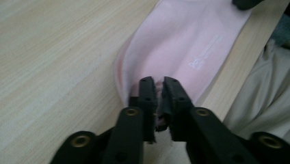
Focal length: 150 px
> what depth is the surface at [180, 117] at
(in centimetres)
7.5 centimeters
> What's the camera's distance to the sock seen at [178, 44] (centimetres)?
12.4 centimeters
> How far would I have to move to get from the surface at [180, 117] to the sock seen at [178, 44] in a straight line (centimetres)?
7.0 centimeters
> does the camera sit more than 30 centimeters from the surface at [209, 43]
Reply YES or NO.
NO
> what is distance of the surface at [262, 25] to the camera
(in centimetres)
16.8 centimeters
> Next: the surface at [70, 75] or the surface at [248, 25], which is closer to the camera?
The surface at [70, 75]
